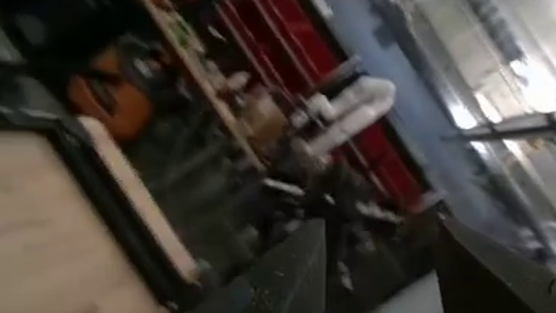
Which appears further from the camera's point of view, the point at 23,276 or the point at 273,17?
the point at 273,17

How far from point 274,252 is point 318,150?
2906 mm

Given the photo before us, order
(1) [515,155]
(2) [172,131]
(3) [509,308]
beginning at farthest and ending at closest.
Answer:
(1) [515,155]
(2) [172,131]
(3) [509,308]

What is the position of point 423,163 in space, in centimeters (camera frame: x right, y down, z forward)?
(148.4, 7.1, 453.1)

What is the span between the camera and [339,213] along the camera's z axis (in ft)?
1.842

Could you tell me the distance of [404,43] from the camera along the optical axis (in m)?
4.592

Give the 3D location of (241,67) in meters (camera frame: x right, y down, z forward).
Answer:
(-0.263, -0.688, 3.623)

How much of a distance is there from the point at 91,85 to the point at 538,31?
3.373m

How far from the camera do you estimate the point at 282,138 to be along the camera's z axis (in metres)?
3.169

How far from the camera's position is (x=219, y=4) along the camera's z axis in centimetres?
366.8

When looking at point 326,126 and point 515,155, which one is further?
point 515,155

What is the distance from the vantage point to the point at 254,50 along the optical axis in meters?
3.669

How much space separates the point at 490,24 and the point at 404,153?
4.796 ft

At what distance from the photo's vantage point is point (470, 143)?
4.546 metres

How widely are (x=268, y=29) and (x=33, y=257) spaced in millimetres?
3308

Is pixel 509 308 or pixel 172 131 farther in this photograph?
pixel 172 131

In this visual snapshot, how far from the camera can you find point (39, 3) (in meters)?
2.918

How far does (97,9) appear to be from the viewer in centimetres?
284.7

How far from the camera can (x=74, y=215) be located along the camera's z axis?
69.2cm

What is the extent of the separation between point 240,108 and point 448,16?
2.500 meters

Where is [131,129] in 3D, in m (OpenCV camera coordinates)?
(-0.888, -0.166, 2.986)

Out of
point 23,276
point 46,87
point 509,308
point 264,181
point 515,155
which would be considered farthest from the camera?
point 515,155

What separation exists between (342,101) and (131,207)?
2220 millimetres
